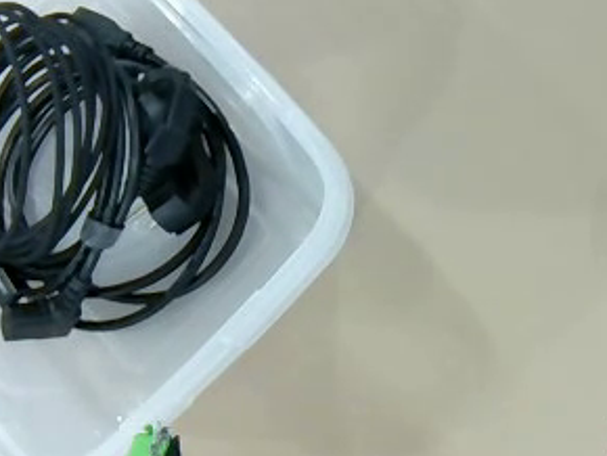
Question: depth of the spot at pixel <599, 132>
Measure in centimetres. Leave out the unit.
Answer: 40

Question: Can you tell if the spot at pixel <76, 222> is more than 58 cm away from the camera? Write 1 for yes and 0 for no.
Answer: 0

Question: Where along the depth axis is the spot at pixel <492, 375>, counting from the camera, in centimetres? Leave out the unit.
Answer: 39

Question: How far is the spot at pixel <428, 201> from the spot at pixel <11, 178>, in centimetres? Leave out the unit.
Answer: 25

Question: What's the camera depth reading for the spot at pixel <11, 178>, in centimetres? Leave out the unit.
Answer: 44

Question: What's the depth of the spot at pixel <428, 201> in this frame, in centimetres? Leave out the unit.
Answer: 41

